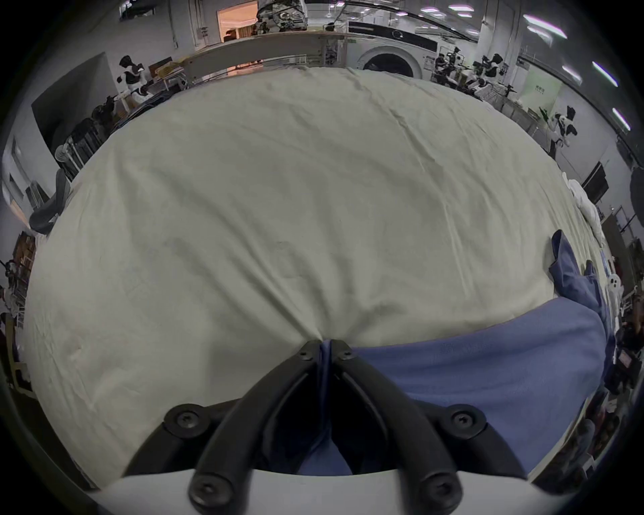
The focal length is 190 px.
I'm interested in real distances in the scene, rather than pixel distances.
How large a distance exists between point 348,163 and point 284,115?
0.144 meters

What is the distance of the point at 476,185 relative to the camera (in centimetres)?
17.8

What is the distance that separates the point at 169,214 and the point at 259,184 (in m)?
0.101

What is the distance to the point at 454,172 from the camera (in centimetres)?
18.2

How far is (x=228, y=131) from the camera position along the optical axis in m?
0.208

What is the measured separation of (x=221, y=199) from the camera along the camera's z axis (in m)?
0.153

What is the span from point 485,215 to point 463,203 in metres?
0.033

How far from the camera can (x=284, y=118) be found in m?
0.218

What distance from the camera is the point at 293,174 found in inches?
6.56

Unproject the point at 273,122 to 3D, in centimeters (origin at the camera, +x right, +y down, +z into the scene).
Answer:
(-6.7, -18.7, 21.4)

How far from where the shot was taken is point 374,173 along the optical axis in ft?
0.562

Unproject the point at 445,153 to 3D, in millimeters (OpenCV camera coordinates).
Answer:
(169, -144, 201)

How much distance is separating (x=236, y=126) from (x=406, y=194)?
24.6 cm

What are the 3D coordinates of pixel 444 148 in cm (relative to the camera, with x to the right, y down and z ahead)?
(17.4, -15.7, 20.7)

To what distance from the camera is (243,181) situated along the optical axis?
162mm

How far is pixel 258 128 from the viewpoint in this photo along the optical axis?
0.679 ft
